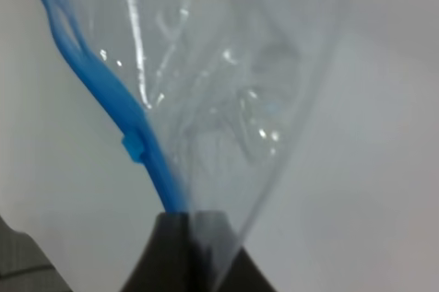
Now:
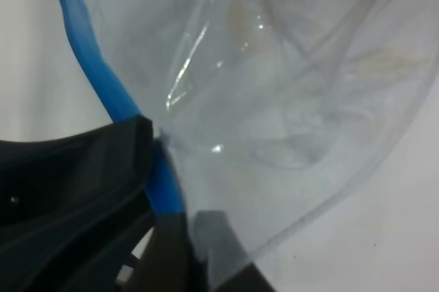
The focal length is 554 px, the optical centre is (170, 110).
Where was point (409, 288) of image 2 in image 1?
[317, 230]
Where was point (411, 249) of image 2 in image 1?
[319, 189]
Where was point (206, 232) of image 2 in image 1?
on the gripper
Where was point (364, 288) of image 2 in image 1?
[274, 231]
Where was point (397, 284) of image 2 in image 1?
[305, 226]
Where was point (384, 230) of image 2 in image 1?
[292, 170]
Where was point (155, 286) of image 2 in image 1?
on the gripper
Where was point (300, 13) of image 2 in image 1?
out of view
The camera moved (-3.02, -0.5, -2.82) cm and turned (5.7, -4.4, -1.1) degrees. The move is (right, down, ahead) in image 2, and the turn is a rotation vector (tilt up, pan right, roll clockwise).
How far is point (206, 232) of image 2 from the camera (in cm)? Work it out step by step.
Same point in image 1: it moves with the camera, so can't triangulate
Depth ~ 10.4 cm
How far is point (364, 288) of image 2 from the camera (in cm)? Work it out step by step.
Same point in image 1: (274, 231)
Lens distortion: small
Without the rotation = (274, 231) rotated by (-5.7, 4.4, 1.1) degrees = (319, 296)
Shift in x = 319 - 364 = -45 px
Pixels from centre = 319 - 170 = 149 px
Depth = (focal length * move right - pixels from centre * move ahead) / shift = (554 * (-3.02) - 149 * (-2.82)) / (-45) = (-1673.08 - (-420.18)) / (-45) = -1252.9 / (-45) = 27.8 cm
